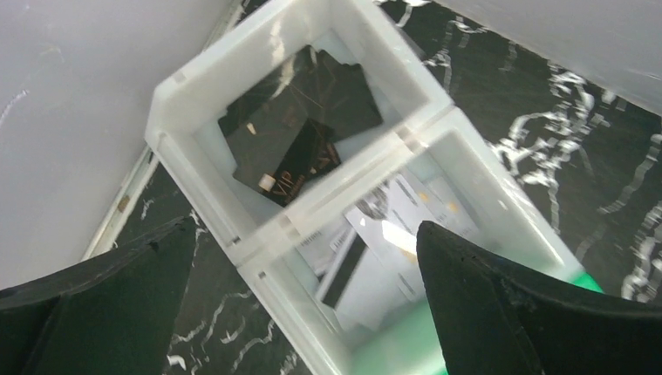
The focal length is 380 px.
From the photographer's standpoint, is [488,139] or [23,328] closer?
[23,328]

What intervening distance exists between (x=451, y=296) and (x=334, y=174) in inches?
4.94

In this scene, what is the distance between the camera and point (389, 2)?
0.31 m

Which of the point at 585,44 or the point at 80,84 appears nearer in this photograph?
the point at 80,84

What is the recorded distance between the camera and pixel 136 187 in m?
0.31

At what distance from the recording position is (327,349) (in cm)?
26.7

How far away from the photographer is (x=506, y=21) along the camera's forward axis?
293mm

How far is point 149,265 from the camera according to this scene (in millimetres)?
106

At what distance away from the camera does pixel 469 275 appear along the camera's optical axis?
10.3 cm

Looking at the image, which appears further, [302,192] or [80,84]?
[302,192]

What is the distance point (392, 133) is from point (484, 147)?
5.6 centimetres

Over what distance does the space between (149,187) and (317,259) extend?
154 mm

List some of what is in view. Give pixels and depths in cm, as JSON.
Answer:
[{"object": "white two-compartment bin", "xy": [422, 114], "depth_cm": 23.1}]

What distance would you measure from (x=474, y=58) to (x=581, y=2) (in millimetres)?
81

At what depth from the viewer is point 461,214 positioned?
304 millimetres

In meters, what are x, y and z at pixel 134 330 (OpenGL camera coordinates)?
(-0.053, -0.039, -0.098)

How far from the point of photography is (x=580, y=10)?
247 mm

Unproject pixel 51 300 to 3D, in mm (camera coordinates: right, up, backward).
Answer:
(-52, -21, -67)
